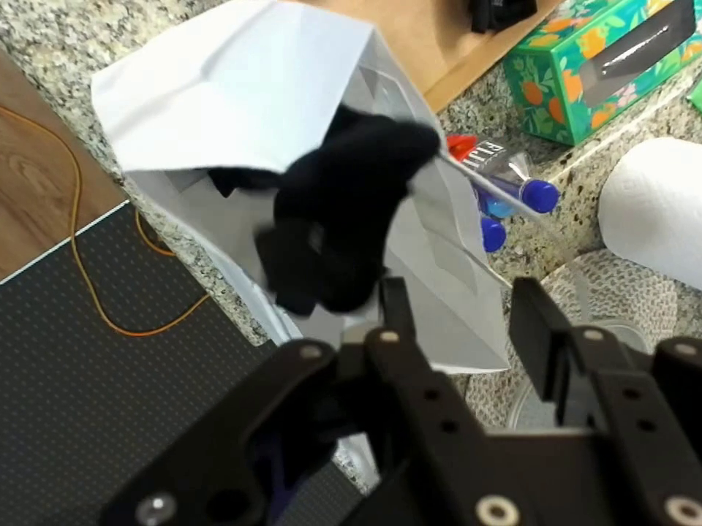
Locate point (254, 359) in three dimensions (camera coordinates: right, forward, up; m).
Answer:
(-0.286, 1.610, -0.290)

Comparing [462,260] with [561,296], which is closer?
[462,260]

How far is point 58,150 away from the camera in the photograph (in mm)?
1237

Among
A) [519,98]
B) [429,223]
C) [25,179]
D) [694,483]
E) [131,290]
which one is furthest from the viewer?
[131,290]

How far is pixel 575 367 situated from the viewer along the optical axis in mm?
120

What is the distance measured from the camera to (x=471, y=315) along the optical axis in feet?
1.065

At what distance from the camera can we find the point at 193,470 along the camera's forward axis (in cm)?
8.7

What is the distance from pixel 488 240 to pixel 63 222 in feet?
3.759

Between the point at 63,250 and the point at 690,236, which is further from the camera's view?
the point at 63,250

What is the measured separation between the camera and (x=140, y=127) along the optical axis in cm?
26.1

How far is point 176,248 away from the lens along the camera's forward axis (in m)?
0.569

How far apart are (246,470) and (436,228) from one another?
0.223m

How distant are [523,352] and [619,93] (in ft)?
1.812

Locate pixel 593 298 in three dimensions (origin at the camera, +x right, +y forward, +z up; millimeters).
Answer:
(313, 682, -46)

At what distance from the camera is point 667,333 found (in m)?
0.784

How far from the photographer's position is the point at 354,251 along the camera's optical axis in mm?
193

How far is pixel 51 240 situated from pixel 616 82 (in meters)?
1.247

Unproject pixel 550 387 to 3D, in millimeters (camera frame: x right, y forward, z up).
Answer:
(53, 141, -33)

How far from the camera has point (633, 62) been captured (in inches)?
23.41

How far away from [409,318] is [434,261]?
17.7cm

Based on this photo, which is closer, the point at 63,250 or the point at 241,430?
the point at 241,430

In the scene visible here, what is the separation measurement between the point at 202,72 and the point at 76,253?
1.124 meters

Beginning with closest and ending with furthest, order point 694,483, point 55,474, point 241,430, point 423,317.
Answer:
point 694,483 < point 241,430 < point 423,317 < point 55,474
